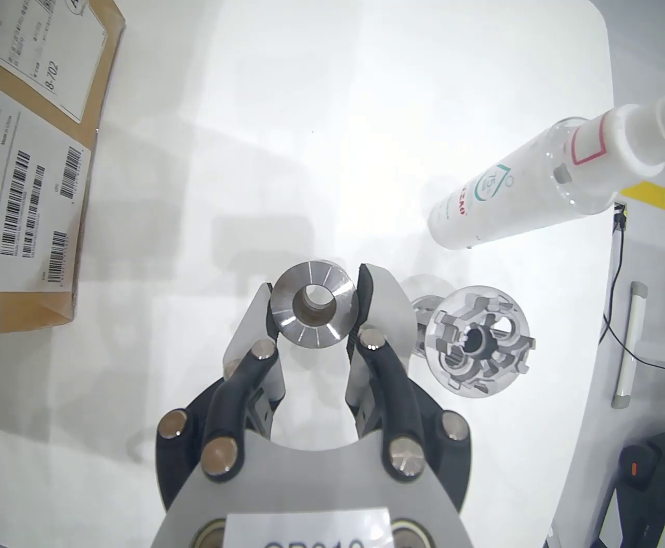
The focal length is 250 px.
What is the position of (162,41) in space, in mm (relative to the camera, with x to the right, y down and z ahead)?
(-120, -174, 170)

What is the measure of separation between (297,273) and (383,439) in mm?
65

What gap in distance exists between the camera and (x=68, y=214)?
0.157 meters

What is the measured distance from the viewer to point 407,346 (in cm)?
9.2

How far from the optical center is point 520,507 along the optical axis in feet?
0.605

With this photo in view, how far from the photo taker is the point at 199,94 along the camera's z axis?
6.76 inches

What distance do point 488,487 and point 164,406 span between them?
24.9cm

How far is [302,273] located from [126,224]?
0.147m

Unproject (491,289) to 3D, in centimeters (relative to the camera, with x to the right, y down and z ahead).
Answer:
(8.8, 0.8, 12.9)

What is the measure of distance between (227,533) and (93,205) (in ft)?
0.699

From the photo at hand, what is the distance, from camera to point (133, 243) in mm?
170

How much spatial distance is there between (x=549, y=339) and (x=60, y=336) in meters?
0.361

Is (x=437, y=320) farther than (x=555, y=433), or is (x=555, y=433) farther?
(x=555, y=433)

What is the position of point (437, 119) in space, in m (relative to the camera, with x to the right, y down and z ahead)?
(0.085, -0.116, 0.180)

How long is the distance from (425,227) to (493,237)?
1.93 inches

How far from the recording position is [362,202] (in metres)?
0.178

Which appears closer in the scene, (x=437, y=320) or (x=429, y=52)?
(x=437, y=320)

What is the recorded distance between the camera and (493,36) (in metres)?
0.182

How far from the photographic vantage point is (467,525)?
0.596ft

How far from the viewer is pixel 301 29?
17.5 cm
